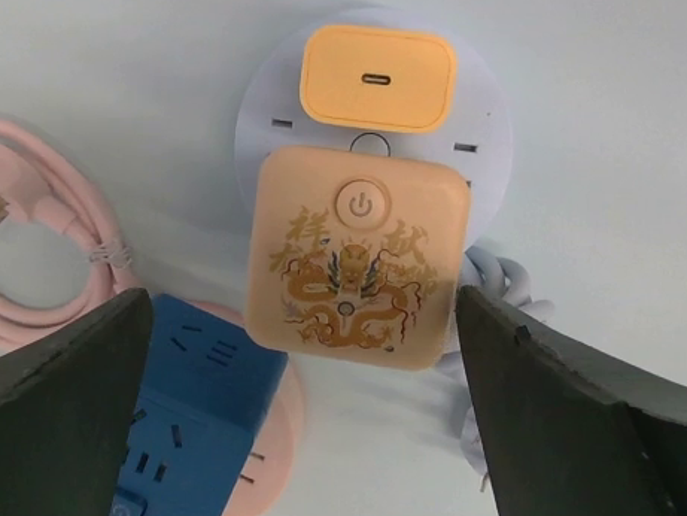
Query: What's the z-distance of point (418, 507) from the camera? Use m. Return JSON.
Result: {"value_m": 0.280}
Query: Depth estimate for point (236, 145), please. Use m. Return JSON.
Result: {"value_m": 0.234}
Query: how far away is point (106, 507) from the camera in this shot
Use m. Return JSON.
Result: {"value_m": 0.118}
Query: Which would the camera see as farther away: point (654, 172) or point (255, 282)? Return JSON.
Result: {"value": "point (654, 172)"}
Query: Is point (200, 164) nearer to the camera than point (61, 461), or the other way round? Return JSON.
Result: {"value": "point (61, 461)"}
